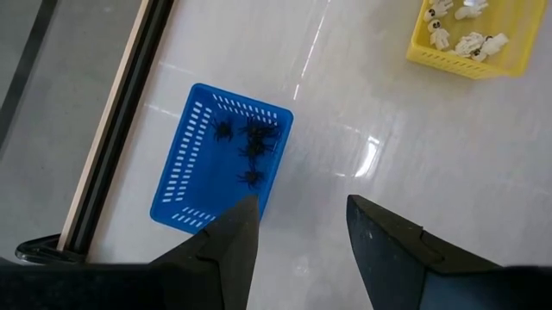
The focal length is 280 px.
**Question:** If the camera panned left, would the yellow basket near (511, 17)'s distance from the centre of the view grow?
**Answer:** yes

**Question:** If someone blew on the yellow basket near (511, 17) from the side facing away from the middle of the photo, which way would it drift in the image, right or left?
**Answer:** left

